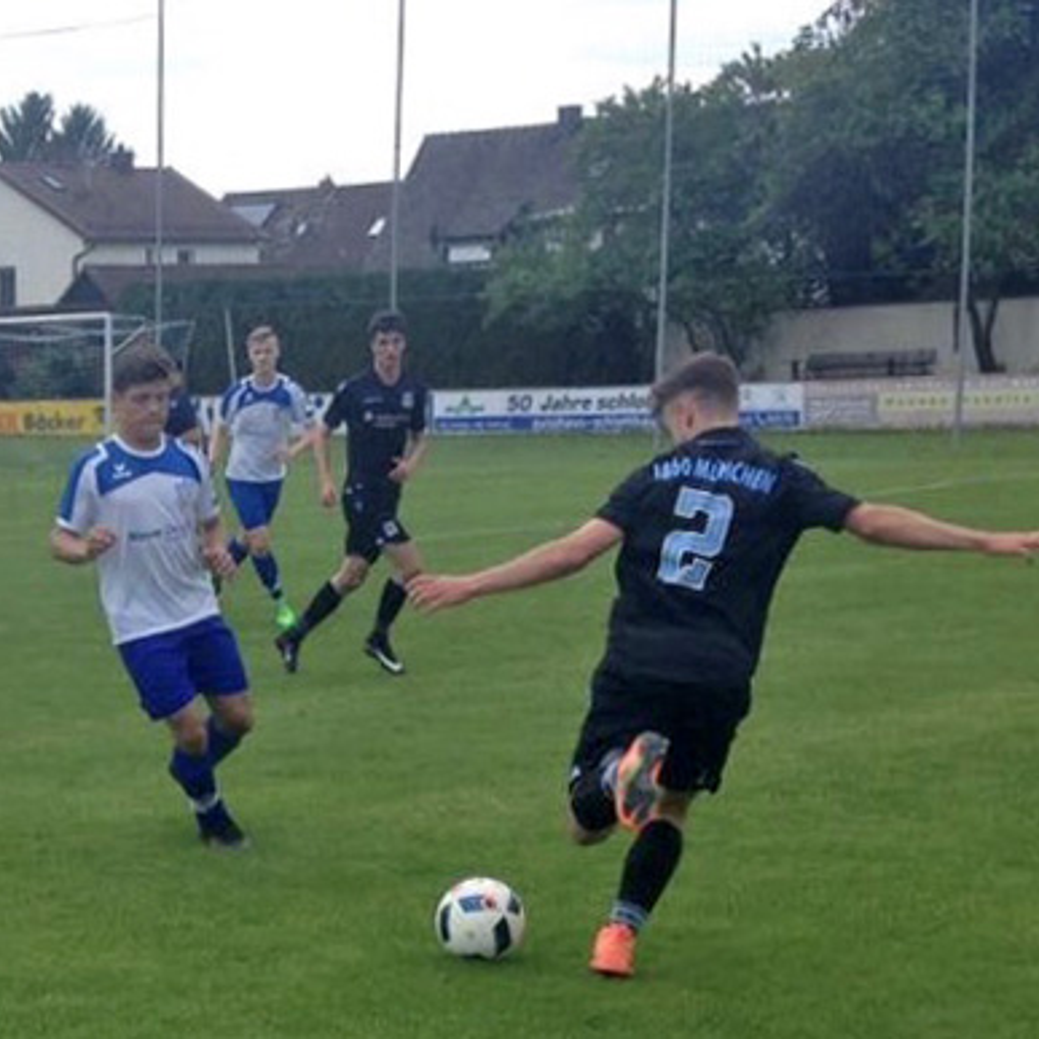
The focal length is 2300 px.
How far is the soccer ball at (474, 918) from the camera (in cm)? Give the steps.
Endpoints: (433, 918), (526, 918)
True span ≈ 29.8 cm
Span in the image = 526 - 433 = 93 px
Depth = focal length * true span / span in the image = 2300 * 29.8 / 93 = 737.0 cm
